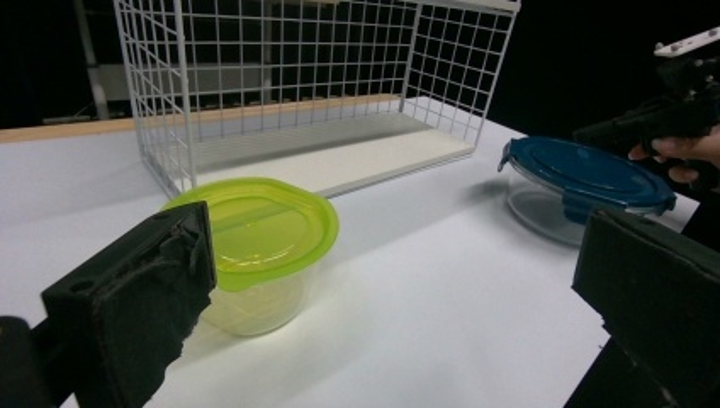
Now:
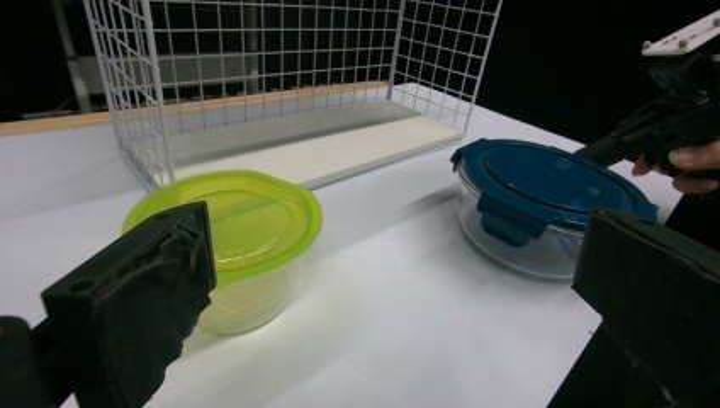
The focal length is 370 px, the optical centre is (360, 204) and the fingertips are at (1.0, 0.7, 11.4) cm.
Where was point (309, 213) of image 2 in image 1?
[326, 220]
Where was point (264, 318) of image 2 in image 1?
[279, 322]
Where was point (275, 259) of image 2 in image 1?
[293, 264]
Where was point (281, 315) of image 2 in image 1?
[296, 318]
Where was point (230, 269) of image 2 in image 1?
[246, 272]
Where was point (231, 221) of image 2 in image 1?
[251, 226]
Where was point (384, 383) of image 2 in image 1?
[395, 388]
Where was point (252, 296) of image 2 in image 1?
[268, 299]
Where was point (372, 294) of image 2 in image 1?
[385, 301]
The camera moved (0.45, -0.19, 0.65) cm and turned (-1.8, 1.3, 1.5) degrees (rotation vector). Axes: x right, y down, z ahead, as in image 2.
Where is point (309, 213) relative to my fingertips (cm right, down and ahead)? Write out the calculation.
Same point in image 1: (326, 220)
Lens distortion: small
With the camera's turn undone = (326, 220) rotated by (1.8, -1.3, -1.5) degrees = (318, 209)
Disparity in x = 318 − 309 = 9 px, too small to triangulate
Depth ≈ 22.3 cm
Right of the camera = (x − centre x) × depth / focal length = (309 − 360) × 22.3 / 370 = -3.1 cm
Down from the camera = (y − centre y) × depth / focal length = (213 − 204) × 22.3 / 370 = 0.5 cm
From the fingertips = (right, down, depth) − fingertips = (-3.1, 0.5, 22.3) − (1.0, 0.7, 11.4) = (-4.1, -0.2, 10.9) cm
Between the fingers? no
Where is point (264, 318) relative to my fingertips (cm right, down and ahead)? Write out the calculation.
Same point in image 1: (279, 322)
Lens distortion: small
With the camera's turn undone = (279, 322) rotated by (1.8, -1.3, -1.5) degrees = (274, 312)
Disparity in x = 274 − 264 = 10 px
Pixels from centre = 274 − 360 = -86 px
Depth = (focal length × move right − pixels from centre × move ahead) / disparity = (370 × 0.45 − (-86) × 0.65) / 10 = (166.5 − (-55.9)) / 10 = 222.4 / 10 = 22.2 cm
Right of the camera = (x − centre x) × depth / focal length = (264 − 360) × 22.2 / 370 = -5.8 cm
Down from the camera = (y − centre y) × depth / focal length = (318 − 204) × 22.2 / 370 = 6.8 cm
From the fingertips = (right, down, depth) − fingertips = (-5.8, 6.8, 22.2) − (1.0, 0.7, 11.4) = (-6.8, 6.1, 10.8) cm
Between the fingers? no
